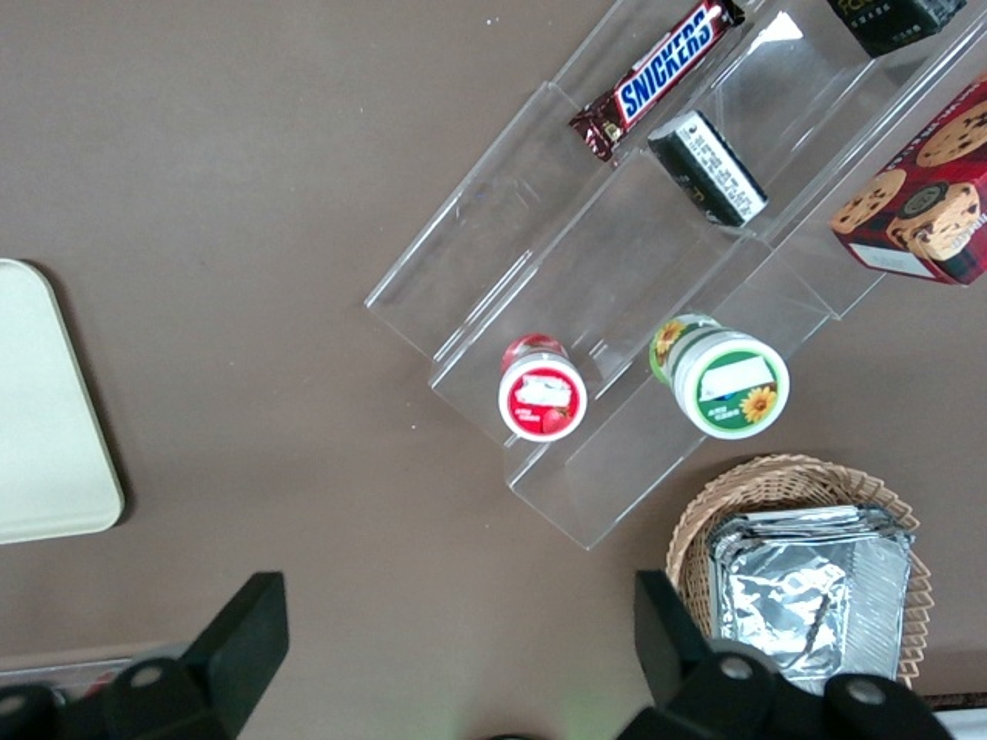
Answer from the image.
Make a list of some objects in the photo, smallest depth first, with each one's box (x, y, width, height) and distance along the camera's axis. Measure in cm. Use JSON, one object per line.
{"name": "red cookie box", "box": [830, 74, 157, 210], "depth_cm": 29.0}
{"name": "white green-lidded container", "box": [649, 314, 141, 125], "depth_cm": 30.2}
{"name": "Snickers chocolate bar", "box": [648, 111, 120, 116], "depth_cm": 35.7}
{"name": "white green-lidded container", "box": [498, 335, 90, 107], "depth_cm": 36.8}
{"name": "Snickers chocolate bar", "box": [569, 0, 174, 162], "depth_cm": 44.6}
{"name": "silver foil package", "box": [709, 506, 204, 188], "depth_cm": 54.7}
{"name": "round wicker basket", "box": [666, 455, 267, 231], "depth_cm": 54.8}
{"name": "white plastic tray", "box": [0, 259, 123, 284], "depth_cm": 56.9}

